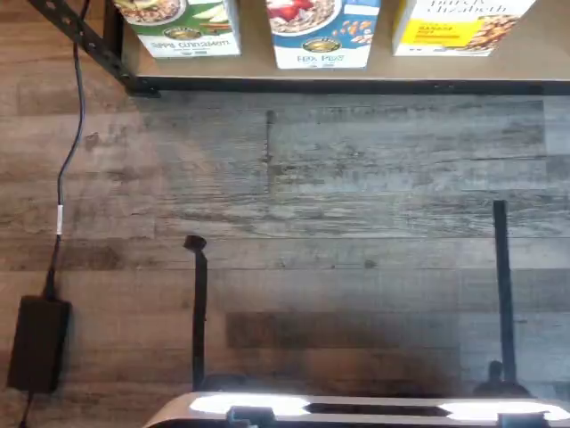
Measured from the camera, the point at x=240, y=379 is 82 centimetres away.
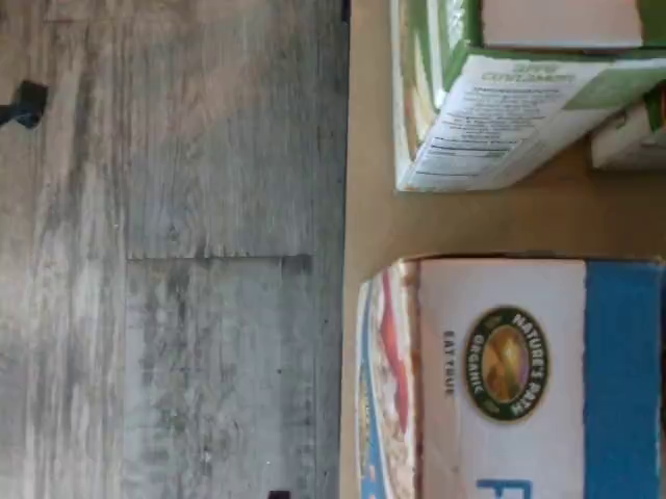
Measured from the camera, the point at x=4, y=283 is 45 centimetres away.
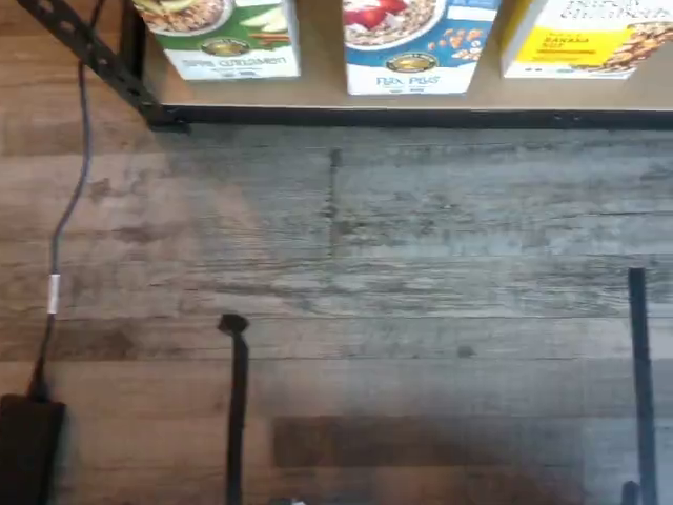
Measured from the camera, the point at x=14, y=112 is 78 centimetres away.
